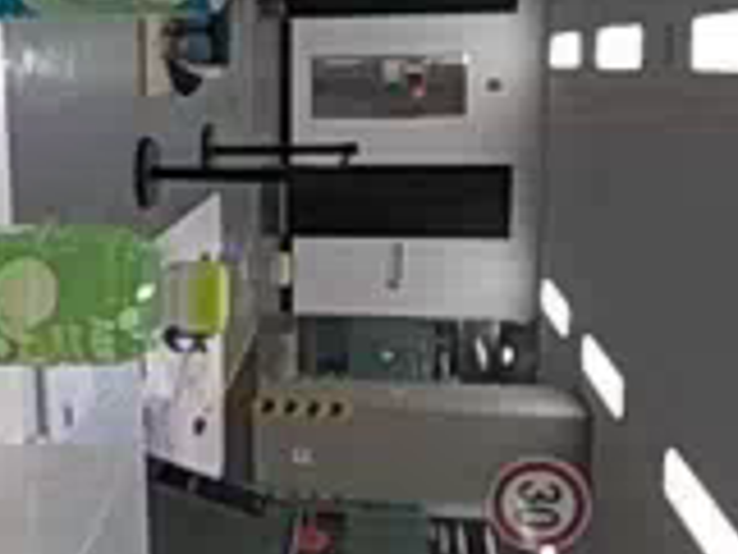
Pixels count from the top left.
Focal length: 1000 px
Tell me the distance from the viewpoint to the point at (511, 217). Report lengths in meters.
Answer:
9.556
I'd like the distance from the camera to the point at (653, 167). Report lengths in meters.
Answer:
6.142
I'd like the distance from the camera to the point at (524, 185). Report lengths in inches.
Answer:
373.9
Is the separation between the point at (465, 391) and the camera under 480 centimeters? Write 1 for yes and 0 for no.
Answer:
0
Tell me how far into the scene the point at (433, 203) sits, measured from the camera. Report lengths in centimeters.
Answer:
955.9
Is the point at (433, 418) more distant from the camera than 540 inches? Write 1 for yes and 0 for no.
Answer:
0
